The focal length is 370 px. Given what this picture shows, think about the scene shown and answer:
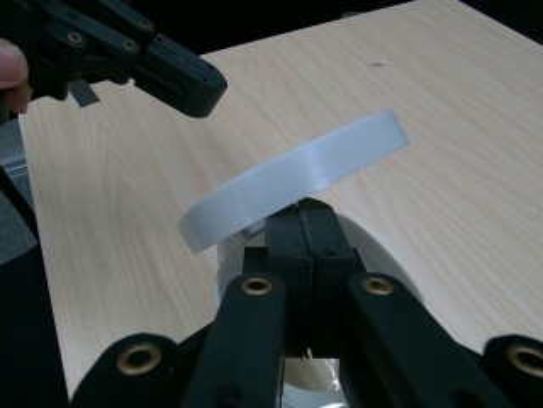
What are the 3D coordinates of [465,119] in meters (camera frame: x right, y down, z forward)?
(0.196, -0.085, 0.374)

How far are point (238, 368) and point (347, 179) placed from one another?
27.8cm

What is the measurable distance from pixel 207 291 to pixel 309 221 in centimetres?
17.4

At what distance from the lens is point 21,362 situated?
0.278 metres

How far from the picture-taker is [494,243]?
284 millimetres

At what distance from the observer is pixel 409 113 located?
0.378 m

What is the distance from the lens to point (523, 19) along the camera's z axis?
1.347 meters

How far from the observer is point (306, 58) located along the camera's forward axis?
434 millimetres

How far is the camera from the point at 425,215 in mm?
299

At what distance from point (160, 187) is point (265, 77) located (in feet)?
0.602

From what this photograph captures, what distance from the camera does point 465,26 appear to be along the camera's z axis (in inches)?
19.43

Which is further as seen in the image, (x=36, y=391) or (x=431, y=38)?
(x=431, y=38)

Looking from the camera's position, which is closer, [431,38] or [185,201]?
[185,201]

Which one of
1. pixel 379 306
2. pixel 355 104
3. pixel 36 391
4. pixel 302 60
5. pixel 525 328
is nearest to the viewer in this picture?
pixel 379 306

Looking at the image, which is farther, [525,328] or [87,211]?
[87,211]

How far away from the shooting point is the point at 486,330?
0.795 feet

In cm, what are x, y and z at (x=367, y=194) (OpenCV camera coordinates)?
(8.0, -0.8, 30.9)

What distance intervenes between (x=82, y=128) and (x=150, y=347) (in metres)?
0.345

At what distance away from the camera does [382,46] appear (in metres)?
0.454

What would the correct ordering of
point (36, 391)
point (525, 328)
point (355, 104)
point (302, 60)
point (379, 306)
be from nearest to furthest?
point (379, 306), point (525, 328), point (36, 391), point (355, 104), point (302, 60)

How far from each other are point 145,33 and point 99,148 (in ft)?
0.630

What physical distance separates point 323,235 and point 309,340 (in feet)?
0.081

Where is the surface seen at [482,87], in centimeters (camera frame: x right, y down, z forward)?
(23.3, -12.8, 40.9)
